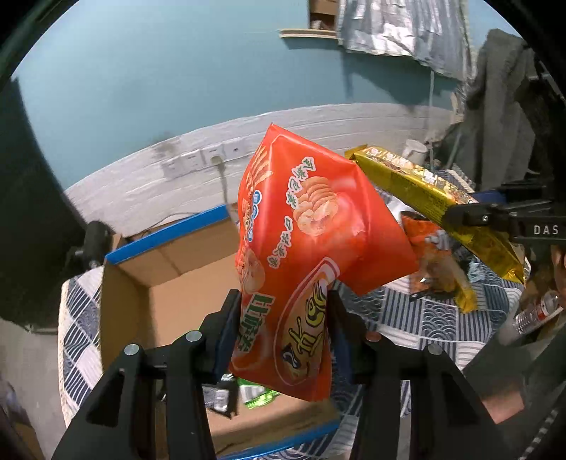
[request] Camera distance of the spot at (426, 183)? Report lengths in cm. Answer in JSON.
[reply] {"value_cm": 15.8}
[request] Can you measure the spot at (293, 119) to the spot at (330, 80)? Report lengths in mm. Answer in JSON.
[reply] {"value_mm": 225}
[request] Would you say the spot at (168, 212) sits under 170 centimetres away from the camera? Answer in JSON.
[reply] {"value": true}
